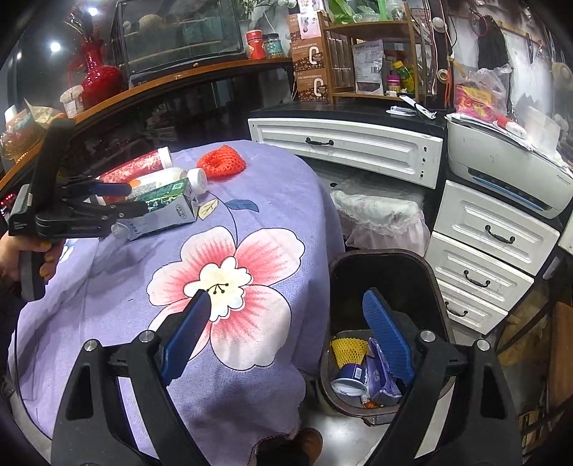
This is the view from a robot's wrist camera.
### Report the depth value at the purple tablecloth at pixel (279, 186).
297 mm

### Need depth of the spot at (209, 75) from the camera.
712 mm

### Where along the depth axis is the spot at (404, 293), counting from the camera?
402 mm

